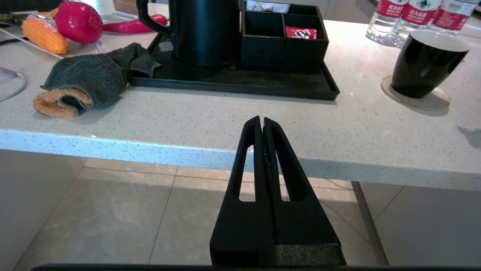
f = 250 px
Vertical direction of the pale round coaster @ (436, 101) from the black cup in the frame: down
The side of the image the matte black kettle must move toward to reach the pale round coaster @ (436, 101) is the right.
To place the grey towel @ (94, 73) at the matte black kettle, the robot would have to move it horizontally to the right in the image.
